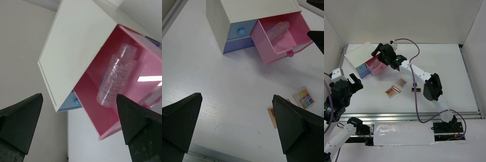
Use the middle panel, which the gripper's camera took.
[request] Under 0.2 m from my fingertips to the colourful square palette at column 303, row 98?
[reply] No
